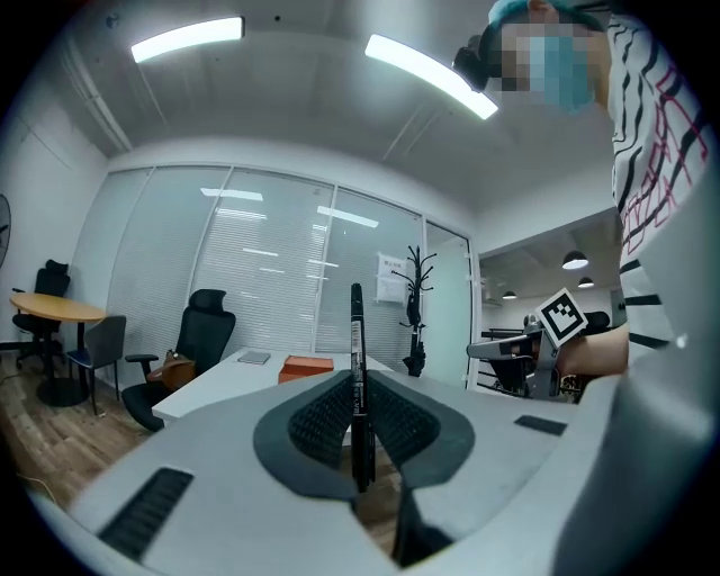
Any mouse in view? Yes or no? No
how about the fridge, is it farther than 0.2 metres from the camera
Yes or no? There isn't a fridge in this view.
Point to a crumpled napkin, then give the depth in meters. The camera can't see the crumpled napkin from here.
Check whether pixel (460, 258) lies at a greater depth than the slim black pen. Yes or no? Yes
